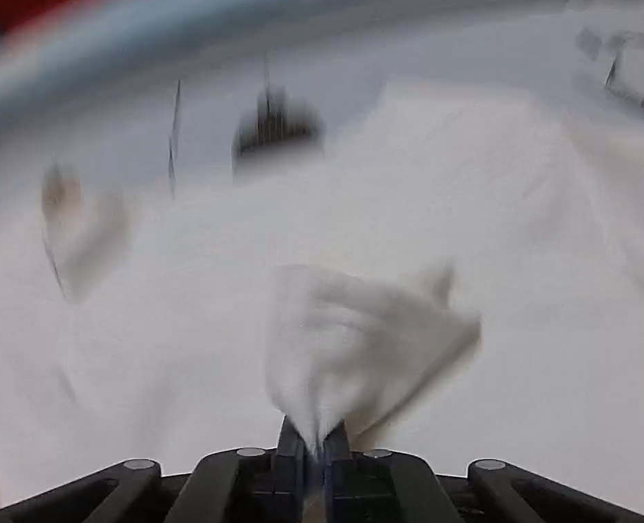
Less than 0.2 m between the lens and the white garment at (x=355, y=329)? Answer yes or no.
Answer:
Yes.
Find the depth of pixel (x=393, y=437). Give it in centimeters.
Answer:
16.3 cm.
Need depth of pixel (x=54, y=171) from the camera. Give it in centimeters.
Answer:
34.3 cm.
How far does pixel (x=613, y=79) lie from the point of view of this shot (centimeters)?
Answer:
28.6 cm.
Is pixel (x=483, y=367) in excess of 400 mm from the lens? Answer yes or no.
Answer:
No.
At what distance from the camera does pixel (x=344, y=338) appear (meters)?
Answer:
0.157 m.
